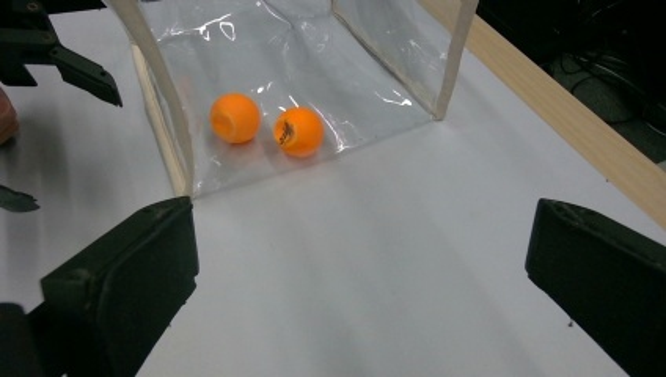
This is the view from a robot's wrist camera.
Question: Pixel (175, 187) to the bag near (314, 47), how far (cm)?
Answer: It comes to 21.7 cm.

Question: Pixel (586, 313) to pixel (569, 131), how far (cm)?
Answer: It comes to 36.4 cm.

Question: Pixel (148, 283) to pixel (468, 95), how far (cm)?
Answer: It comes to 35.8 cm.

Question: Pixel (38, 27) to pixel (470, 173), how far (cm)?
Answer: It comes to 32.2 cm.

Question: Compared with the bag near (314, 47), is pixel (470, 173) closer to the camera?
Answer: yes

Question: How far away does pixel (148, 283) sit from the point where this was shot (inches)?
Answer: Somewhere near 2.6 in.

